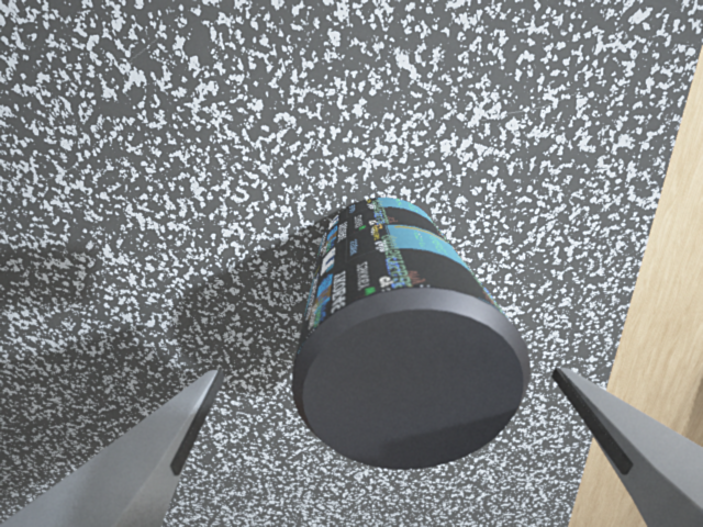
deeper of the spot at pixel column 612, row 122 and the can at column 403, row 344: spot at pixel column 612, row 122
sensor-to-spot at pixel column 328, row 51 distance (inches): 6
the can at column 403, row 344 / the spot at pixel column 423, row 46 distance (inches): 6
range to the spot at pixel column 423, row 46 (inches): 6
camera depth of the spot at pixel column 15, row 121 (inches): 6
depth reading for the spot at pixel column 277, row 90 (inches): 6
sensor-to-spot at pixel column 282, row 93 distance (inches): 6
